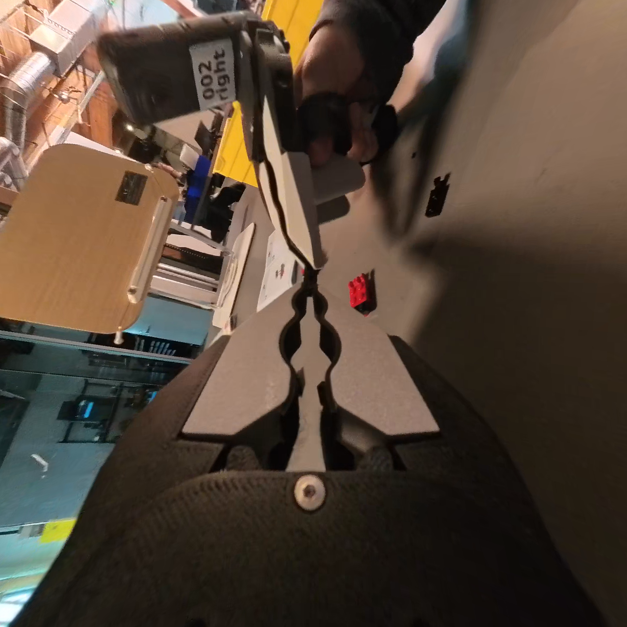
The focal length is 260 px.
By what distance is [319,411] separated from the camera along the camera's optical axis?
199 millimetres

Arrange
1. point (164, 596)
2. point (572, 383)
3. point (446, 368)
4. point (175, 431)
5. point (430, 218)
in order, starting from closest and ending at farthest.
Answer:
point (164, 596) → point (175, 431) → point (572, 383) → point (446, 368) → point (430, 218)

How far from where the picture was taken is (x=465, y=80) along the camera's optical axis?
163 mm

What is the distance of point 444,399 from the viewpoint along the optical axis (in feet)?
0.24

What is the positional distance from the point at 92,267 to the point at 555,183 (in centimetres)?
60.4

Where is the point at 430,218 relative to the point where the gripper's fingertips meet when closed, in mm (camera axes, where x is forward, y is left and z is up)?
(5, -70, 42)

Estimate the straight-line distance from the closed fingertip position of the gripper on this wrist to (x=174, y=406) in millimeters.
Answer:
98

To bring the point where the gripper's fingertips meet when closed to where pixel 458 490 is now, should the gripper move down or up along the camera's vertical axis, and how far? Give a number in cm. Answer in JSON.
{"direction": "down", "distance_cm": 5.2}

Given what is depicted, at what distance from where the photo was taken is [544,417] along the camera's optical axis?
92 mm

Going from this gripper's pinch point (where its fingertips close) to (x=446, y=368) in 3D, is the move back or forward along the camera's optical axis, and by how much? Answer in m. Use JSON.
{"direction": "back", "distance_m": 0.026}

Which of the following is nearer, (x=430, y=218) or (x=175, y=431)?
(x=175, y=431)

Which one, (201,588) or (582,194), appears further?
(582,194)

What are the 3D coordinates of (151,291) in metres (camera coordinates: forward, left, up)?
(0.504, 0.312, 0.042)

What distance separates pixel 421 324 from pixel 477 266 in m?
0.04

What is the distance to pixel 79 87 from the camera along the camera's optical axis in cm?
433.1

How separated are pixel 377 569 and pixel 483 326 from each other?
0.346 feet

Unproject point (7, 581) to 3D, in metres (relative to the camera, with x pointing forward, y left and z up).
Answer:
(3.719, 4.323, -3.788)

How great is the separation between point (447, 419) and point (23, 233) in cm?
66.7

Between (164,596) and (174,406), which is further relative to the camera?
(174,406)

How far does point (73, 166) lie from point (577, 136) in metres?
0.71

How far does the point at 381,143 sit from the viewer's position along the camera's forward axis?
0.676ft

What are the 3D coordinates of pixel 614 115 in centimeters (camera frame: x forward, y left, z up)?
(9.7, -11.1, 7.3)

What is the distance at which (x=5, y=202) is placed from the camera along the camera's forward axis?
2.23 m

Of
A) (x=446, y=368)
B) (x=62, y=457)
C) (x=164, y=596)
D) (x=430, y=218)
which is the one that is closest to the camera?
(x=164, y=596)

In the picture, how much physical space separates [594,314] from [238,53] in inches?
9.67

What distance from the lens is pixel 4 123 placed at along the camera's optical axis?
2937 millimetres

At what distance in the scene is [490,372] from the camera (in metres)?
0.11
